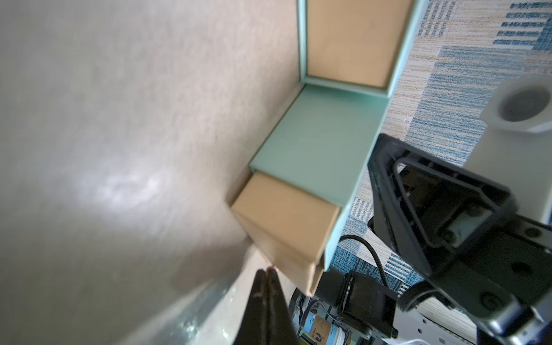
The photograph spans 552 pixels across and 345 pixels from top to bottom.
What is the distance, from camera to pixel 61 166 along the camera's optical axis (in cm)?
2.8

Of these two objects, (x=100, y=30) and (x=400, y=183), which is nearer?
(x=100, y=30)

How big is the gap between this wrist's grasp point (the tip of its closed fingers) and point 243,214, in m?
0.046

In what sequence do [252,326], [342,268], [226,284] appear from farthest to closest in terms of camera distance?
1. [342,268]
2. [226,284]
3. [252,326]

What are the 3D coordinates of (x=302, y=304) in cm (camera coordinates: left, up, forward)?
(-6.7, -24.7, 37.0)

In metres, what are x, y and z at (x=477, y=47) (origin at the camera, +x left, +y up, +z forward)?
(-0.451, 0.238, 0.412)

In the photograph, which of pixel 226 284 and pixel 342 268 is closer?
pixel 226 284

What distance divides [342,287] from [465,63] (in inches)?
20.58

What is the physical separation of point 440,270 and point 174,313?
146 mm

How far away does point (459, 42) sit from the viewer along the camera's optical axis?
1.391 ft

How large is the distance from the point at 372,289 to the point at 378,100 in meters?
0.377

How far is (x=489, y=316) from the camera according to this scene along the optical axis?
3.93 inches

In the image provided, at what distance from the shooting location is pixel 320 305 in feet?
1.194

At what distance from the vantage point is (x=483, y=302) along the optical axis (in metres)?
0.104

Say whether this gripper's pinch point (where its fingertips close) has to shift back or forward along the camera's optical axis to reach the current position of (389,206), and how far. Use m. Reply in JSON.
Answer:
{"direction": "forward", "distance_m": 0.027}

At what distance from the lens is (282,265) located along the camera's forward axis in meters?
0.089

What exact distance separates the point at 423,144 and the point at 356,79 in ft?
1.854

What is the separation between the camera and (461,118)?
17.65 inches

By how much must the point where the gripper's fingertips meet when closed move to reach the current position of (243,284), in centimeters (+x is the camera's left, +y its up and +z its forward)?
(1.3, -1.0, 1.0)

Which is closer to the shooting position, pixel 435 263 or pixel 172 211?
pixel 172 211

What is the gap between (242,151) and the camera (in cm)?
6.4

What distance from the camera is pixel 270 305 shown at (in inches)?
2.80

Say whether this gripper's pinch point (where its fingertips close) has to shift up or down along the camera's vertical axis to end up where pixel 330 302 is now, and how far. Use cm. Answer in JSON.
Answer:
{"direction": "down", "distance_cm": 17.8}

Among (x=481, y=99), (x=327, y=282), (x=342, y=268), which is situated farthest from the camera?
(x=342, y=268)

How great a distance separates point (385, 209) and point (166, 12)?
0.477 ft

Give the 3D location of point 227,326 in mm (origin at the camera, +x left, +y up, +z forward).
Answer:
(22, -83, 107)

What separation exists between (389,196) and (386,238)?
0.154ft
